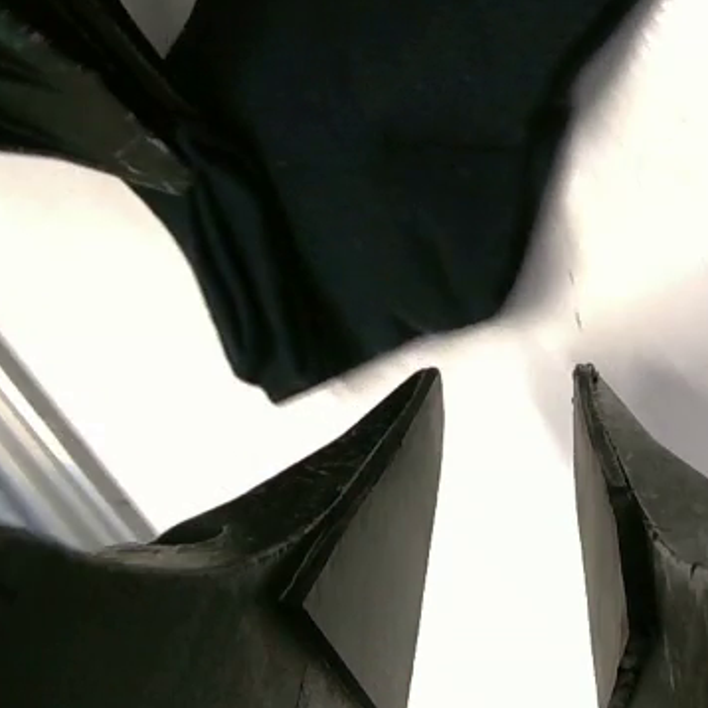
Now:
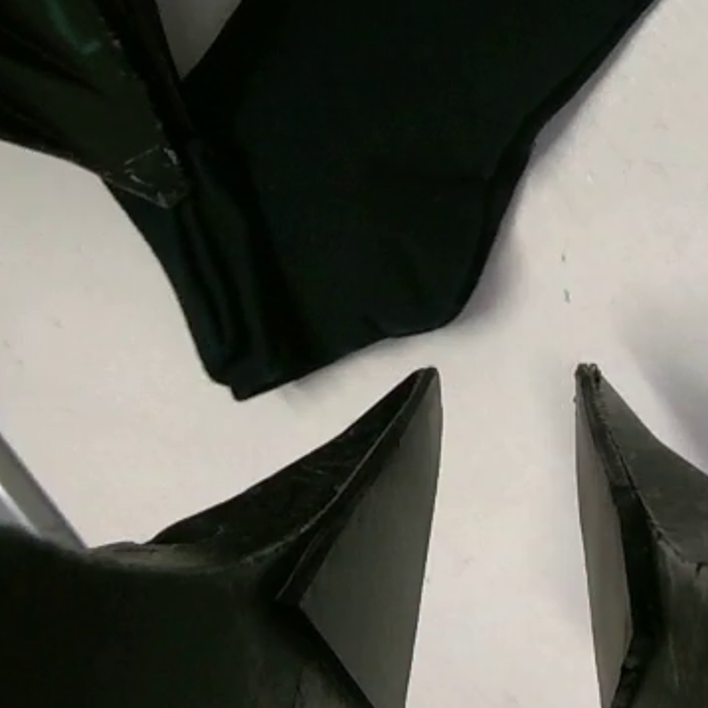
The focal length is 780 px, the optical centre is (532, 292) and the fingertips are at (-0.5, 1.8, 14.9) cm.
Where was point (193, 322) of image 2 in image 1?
[216, 320]
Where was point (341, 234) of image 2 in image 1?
[360, 224]
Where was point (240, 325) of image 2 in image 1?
[260, 323]
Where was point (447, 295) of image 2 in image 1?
[485, 284]
